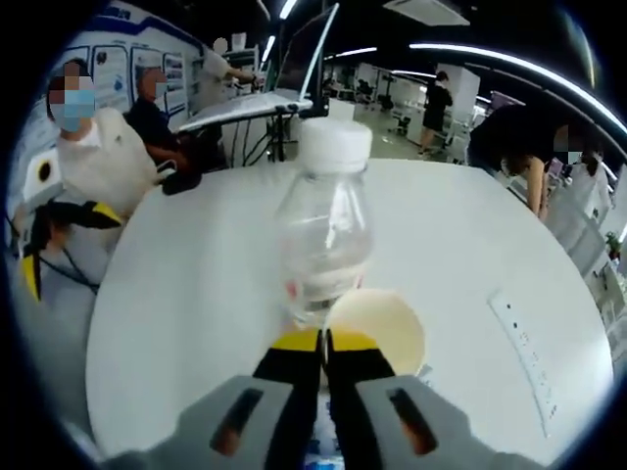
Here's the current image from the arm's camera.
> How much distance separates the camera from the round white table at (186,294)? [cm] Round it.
20 centimetres
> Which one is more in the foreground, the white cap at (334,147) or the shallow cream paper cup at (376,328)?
The white cap
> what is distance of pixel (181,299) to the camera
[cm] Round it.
19 centimetres
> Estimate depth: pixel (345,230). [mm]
99 millimetres
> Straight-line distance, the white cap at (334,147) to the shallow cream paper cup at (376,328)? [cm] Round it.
10 centimetres
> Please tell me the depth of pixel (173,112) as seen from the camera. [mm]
2330 millimetres
